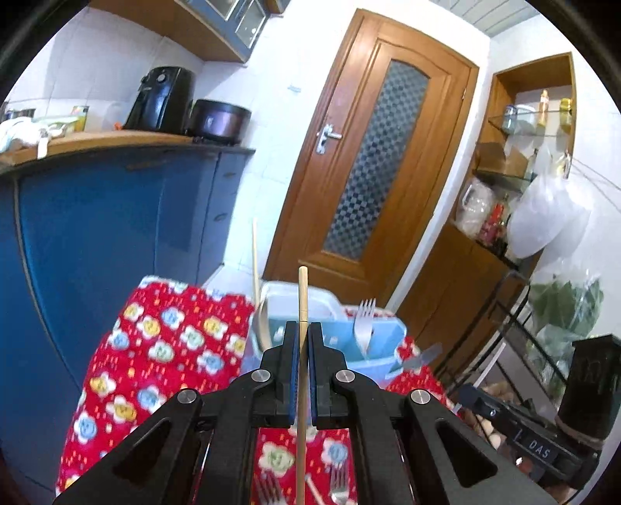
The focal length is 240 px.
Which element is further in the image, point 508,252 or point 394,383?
point 508,252

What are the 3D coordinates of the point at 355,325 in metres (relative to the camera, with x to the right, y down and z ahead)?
(0.057, 0.067, 0.266)

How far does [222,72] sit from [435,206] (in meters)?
1.547

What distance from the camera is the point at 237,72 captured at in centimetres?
103.4

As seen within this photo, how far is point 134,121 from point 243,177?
78.4 cm

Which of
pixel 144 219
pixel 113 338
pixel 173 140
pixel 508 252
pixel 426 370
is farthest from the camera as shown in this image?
pixel 508 252

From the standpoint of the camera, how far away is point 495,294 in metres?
0.413

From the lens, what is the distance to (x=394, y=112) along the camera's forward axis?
1.082 m

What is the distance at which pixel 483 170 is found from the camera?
3.081ft

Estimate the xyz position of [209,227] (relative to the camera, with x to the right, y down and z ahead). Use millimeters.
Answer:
(-480, -194, 1122)

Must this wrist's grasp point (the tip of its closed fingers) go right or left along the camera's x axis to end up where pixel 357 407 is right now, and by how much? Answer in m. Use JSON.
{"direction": "right", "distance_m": 0.017}

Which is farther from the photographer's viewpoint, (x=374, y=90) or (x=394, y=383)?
(x=374, y=90)

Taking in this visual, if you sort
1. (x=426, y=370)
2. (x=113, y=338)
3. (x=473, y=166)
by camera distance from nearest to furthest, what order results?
(x=113, y=338) < (x=426, y=370) < (x=473, y=166)

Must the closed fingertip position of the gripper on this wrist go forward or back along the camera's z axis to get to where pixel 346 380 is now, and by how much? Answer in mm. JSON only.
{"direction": "back", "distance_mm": 53}

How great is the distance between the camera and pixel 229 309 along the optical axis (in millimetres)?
404

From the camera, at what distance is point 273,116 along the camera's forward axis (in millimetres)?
1161

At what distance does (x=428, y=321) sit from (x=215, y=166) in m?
1.253

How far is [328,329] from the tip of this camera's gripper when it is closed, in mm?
141

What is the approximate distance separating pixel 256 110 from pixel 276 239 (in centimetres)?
80.0

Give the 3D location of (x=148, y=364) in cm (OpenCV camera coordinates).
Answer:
(-21.0, 13.1, 25.2)

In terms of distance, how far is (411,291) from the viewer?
4.476 ft

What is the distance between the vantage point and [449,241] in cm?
111.9

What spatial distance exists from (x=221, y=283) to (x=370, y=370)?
4.362 ft

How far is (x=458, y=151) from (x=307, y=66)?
1026mm

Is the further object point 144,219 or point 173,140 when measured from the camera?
point 144,219

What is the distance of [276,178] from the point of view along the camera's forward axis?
1318 mm

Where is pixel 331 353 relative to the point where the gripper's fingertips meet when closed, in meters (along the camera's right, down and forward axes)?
(0.011, 0.001, -0.036)
